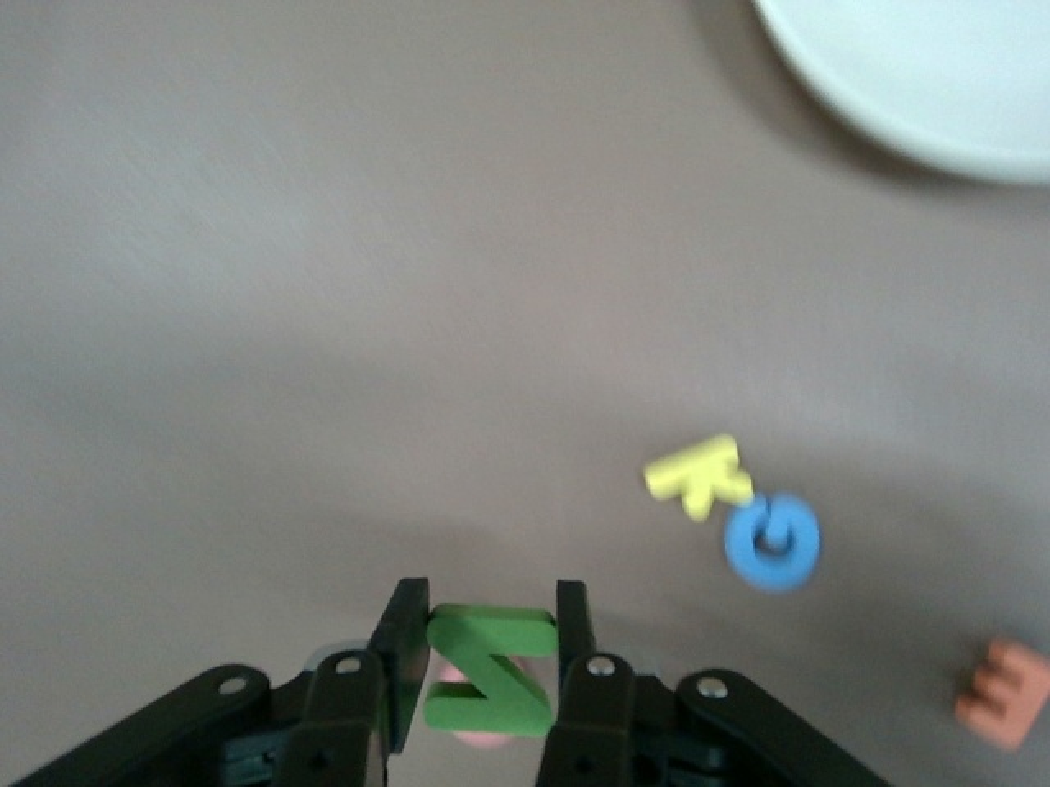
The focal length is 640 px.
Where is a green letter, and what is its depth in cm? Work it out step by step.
Location: (488, 669)
Endpoints: (487, 732), (493, 606)
Size in pixels = √((493 - 487)² + (732 - 606)²) = 126 px
Actual size ≈ 3.0 cm
Depth = focal length · actual size / size in pixels = 640 · 3.0 / 126 = 15.2 cm
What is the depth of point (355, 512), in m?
0.23
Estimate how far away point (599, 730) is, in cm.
9.2
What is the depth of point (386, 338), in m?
0.23
